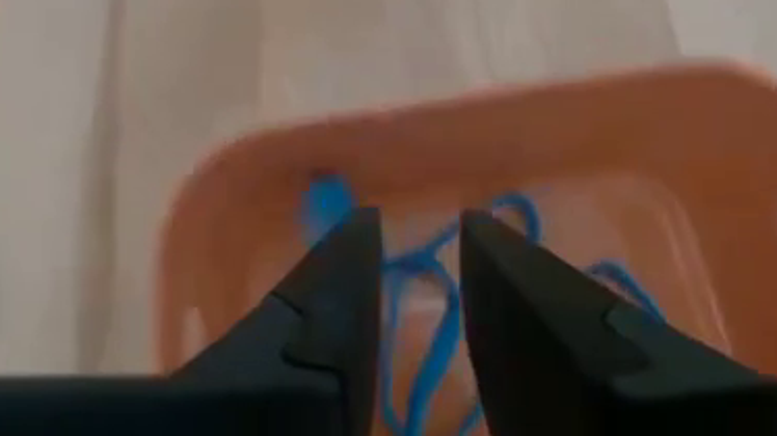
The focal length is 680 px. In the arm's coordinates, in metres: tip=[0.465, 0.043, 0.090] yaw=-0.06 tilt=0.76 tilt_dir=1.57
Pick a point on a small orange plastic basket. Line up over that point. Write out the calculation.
Small orange plastic basket: at (661, 158)
Spot straight below the gripper: (417, 306)
Offset right in the picture: about 0.070 m
Offset up in the picture: about 0.040 m
Picture right, in the arm's axes = (cos(yaw), sin(yaw)) = (cos(-0.06), sin(-0.06)) = (0.998, -0.060)
Picture up, in the arm's axes = (-sin(yaw), cos(yaw)) = (0.060, 0.998)
Move = offset right * picture right + offset up * picture up = 0.070 * (0.998, -0.060) + 0.040 * (0.060, 0.998) = (0.072, 0.036) m
Target = tip + move = (0.465, 0.043) + (0.072, 0.036) = (0.537, 0.079) m
Distance to move = sqrt(0.072^2 + 0.036^2) = 0.080 m
Lined up before moving (within 0.02 m)? 0.080 >= 0.02, so no
